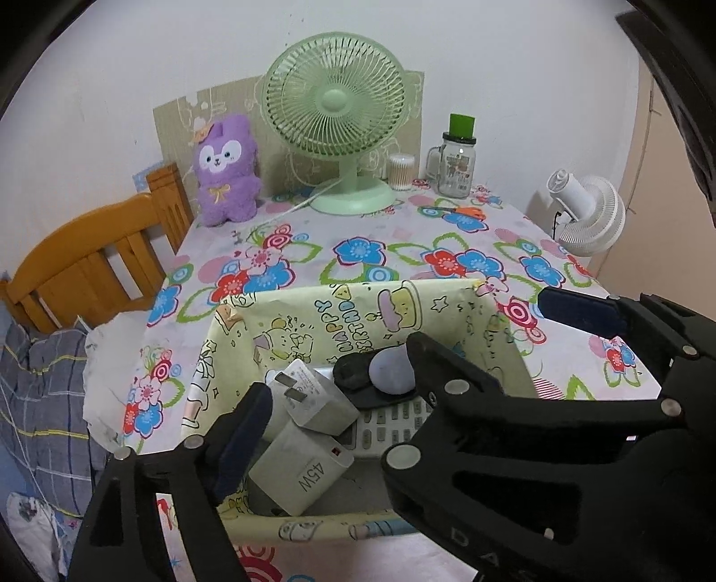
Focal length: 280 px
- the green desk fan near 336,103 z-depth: 12in
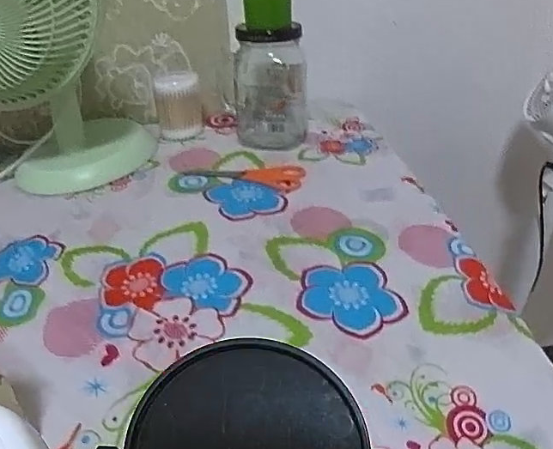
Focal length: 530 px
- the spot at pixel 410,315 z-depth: 15in
